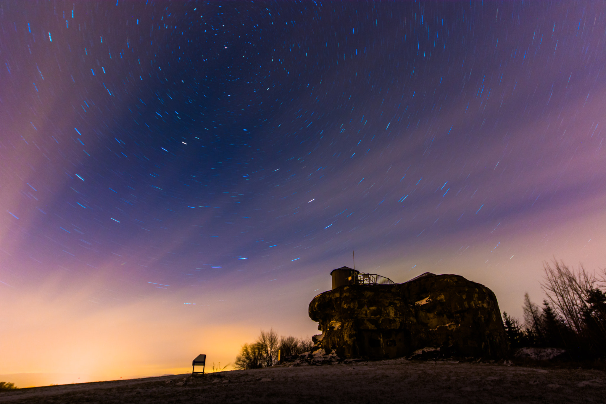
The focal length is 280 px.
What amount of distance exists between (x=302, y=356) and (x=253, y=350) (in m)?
36.9

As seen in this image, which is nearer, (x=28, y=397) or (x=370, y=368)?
(x=28, y=397)

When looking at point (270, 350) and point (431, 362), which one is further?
point (270, 350)

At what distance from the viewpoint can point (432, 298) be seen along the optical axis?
97.2 ft

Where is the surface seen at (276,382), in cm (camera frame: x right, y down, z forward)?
(-143, 983, 1546)

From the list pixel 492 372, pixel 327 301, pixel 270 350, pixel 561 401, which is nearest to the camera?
pixel 561 401

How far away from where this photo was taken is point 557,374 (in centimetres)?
1603

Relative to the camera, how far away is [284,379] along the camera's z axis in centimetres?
1662

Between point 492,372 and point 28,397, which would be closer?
point 28,397

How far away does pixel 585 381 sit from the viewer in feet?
44.0

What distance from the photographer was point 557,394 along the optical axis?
1138cm

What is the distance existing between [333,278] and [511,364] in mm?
23014

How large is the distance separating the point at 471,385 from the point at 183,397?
12934 millimetres

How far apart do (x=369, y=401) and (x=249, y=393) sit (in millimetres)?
5259

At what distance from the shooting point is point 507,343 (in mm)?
28562

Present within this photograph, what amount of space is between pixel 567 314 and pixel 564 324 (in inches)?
86.7

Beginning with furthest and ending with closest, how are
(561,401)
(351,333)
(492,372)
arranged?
(351,333)
(492,372)
(561,401)

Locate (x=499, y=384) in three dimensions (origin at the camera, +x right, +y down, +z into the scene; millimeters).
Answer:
(9352, 8669, 13500)

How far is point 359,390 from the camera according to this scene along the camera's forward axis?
41.6 ft

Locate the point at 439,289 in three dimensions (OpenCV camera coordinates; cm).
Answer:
(1420, 905, 2952)

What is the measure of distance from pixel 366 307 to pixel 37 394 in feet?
88.2

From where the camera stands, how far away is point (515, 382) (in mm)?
13828

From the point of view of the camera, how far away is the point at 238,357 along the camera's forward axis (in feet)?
205
